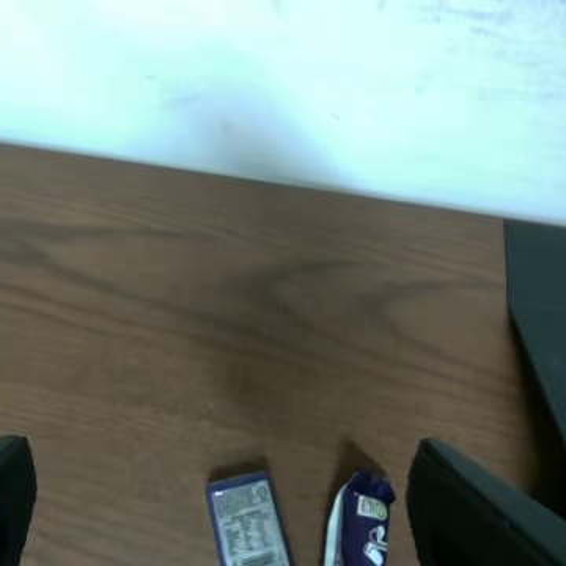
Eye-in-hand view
Question: What two moves in the plane normal to the approach direction would put the TCP in line with the blue rectangular packet at (359, 518), in cm?
Answer: right by 8.2 and down by 17.7

Question: How far should I advance the hand so its fingertips are level with the blue rectangular packet at (359, 518), in cm?
Answer: 13.2

